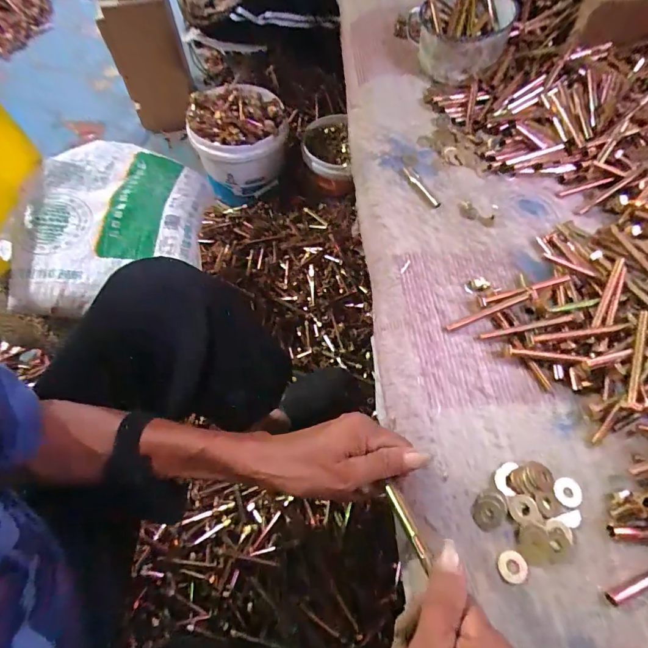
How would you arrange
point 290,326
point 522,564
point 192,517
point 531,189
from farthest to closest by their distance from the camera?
point 290,326
point 192,517
point 531,189
point 522,564

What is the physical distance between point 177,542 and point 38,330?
1.540 ft

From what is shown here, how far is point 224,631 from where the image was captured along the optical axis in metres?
0.611

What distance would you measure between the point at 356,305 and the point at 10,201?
2.304ft

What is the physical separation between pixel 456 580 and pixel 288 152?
40.94 inches

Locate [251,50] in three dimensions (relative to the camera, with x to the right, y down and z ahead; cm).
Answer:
(-21.3, -79.8, 117.2)

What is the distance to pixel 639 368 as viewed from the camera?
0.400 m

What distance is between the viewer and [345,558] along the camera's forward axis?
65.3 cm

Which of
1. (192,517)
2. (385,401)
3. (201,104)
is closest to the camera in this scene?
(385,401)

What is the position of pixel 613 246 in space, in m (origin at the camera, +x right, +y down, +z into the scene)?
(0.359, -0.096, 0.498)

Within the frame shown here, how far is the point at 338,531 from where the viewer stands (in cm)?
68.2

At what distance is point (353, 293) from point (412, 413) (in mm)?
573

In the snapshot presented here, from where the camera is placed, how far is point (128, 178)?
2.832ft

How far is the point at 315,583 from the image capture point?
63.4 cm

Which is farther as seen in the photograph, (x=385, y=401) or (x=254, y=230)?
(x=254, y=230)

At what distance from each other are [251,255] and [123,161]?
35.1cm

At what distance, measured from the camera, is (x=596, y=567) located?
0.345 meters

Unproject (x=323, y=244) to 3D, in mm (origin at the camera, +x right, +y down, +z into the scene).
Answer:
(-1, -198, 1006)

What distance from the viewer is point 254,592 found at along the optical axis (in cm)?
63.0

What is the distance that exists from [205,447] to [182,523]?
1.583 feet

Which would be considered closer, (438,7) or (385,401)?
(385,401)

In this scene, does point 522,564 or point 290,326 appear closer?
point 522,564

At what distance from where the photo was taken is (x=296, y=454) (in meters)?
0.317
